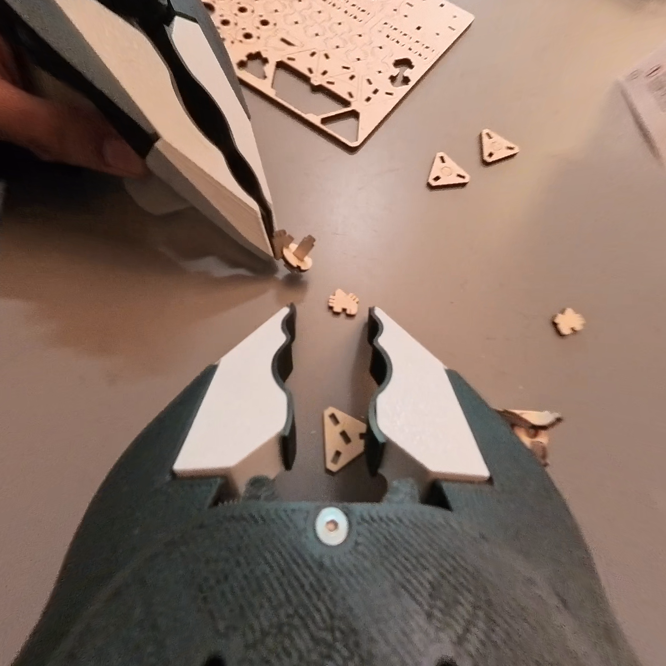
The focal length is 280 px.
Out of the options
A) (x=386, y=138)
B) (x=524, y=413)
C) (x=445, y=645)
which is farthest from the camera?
(x=386, y=138)

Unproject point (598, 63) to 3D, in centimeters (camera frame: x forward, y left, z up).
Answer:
(23.8, -22.7, 23.0)

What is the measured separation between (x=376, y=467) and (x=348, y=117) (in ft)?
0.740

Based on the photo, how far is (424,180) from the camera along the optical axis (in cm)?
19.0

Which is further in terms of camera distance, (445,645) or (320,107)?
(320,107)

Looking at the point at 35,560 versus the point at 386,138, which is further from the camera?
the point at 386,138

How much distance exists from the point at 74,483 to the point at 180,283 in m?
0.105

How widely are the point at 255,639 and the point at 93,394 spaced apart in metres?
0.146

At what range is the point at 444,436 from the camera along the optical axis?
2.76 inches

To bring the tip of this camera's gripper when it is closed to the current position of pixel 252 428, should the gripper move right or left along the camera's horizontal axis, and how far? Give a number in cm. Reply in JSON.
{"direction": "left", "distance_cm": 2.1}

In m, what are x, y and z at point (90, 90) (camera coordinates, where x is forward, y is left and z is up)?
(0.090, 0.078, 0.078)

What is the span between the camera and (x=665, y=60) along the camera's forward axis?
21.3 cm

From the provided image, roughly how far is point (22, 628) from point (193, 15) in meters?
0.267

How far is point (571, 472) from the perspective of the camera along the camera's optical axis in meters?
0.144

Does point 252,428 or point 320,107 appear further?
point 320,107

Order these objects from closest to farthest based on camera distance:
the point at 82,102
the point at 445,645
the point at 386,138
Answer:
the point at 445,645 < the point at 82,102 < the point at 386,138

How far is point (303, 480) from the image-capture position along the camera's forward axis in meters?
0.134

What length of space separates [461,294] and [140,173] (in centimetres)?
17.6

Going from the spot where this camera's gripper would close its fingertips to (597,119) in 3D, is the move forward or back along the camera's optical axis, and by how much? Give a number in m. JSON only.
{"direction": "forward", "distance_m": 0.067}

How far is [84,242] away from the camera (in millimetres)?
157

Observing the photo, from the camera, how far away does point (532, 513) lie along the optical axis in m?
0.056

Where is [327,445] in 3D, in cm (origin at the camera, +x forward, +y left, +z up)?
(13.8, 0.3, -5.6)

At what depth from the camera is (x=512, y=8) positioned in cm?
24.9

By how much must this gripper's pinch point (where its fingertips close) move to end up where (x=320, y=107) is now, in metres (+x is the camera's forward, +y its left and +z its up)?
(0.047, 0.009, 0.147)

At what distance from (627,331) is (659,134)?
6.77 inches

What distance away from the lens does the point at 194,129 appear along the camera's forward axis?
114 mm

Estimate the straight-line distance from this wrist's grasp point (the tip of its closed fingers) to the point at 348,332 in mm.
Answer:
17
